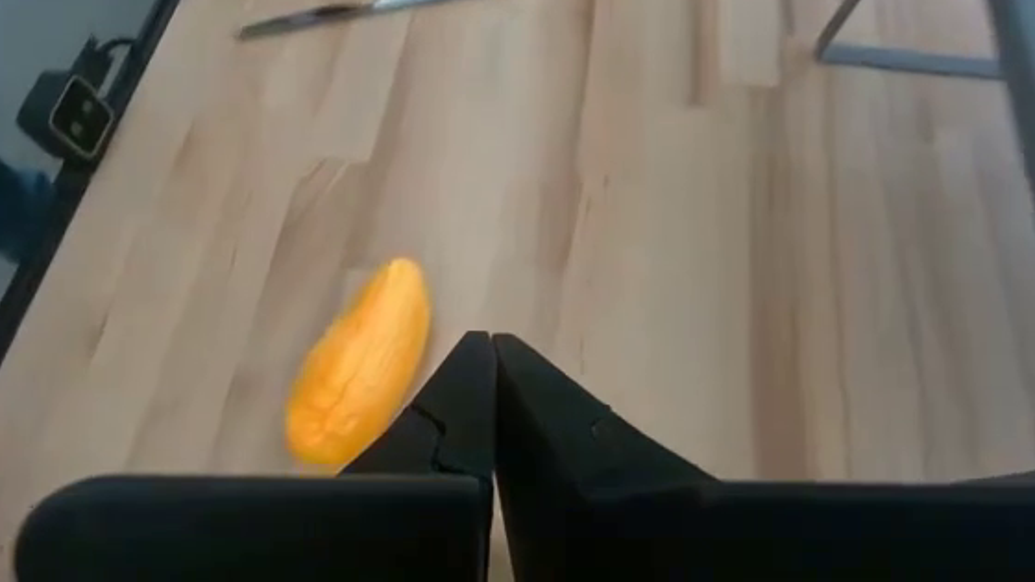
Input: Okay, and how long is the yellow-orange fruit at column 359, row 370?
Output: about 0.114 m
